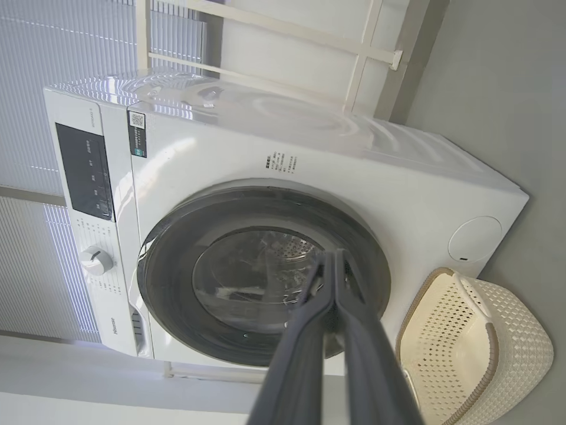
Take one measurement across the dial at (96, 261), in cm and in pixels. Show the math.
True size ≈ 5.4 cm
Opposite edges: (87, 247), (104, 272)
Size in the image = √((104 − 87)² + (272 − 247)²) = 30 px
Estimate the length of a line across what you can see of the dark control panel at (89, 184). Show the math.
True size ≈ 14.4 cm
Opposite edges: (79, 129), (95, 216)
Size in the image = √((95 − 79)² + (216 − 129)²) = 88 px
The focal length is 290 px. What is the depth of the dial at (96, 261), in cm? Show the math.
Distance from the camera = focal length × true size / size in the image = 290 × 5.4 / 30 = 52.2 cm
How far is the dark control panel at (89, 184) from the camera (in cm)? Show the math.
Distance from the camera = focal length × true size / size in the image = 290 × 14.4 / 88 = 47.5 cm
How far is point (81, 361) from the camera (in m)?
1.739
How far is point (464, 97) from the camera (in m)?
0.796
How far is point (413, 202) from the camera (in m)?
0.490
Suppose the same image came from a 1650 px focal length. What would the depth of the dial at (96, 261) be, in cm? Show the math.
Distance from the camera = focal length × true size / size in the image = 1650 × 5.4 / 30 = 297.0 cm
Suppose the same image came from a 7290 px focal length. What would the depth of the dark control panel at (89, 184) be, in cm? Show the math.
Distance from the camera = focal length × true size / size in the image = 7290 × 14.4 / 88 = 1192.9 cm
